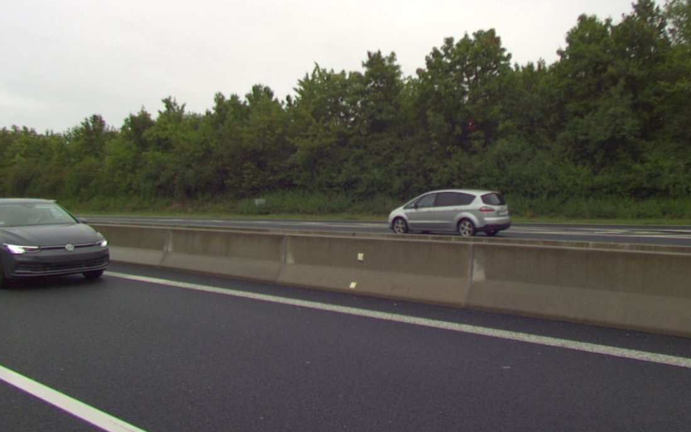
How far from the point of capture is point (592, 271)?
23.0 feet

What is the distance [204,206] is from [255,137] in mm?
8010

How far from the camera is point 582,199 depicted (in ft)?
117

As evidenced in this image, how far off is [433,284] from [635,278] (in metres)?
2.54

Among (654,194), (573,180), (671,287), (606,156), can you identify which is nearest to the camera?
(671,287)

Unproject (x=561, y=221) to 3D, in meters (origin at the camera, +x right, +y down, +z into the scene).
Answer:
(6.83, 0.16, 19.82)

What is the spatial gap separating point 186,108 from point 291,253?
58216 millimetres

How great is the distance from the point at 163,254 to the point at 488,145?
1366 inches

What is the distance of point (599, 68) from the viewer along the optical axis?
1442 inches

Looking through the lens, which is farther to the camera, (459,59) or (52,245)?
(459,59)

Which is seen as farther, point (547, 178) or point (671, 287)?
point (547, 178)

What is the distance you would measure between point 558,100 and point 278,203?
853 inches

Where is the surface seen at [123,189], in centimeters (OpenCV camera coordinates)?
(-2170, -254, 6189)

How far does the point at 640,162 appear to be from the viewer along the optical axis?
111 ft

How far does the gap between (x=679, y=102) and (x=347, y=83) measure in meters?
24.5

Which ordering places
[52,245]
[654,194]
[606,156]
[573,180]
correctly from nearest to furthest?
[52,245] < [654,194] < [573,180] < [606,156]

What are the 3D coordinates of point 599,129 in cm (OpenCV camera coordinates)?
(1429, -474, 3513)

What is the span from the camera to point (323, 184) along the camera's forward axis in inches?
1852

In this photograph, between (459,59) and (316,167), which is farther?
(316,167)

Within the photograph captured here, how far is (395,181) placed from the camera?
43.5 metres

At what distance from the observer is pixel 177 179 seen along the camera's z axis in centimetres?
5704

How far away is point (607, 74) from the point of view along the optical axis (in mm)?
35543

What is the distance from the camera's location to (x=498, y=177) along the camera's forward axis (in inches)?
1518
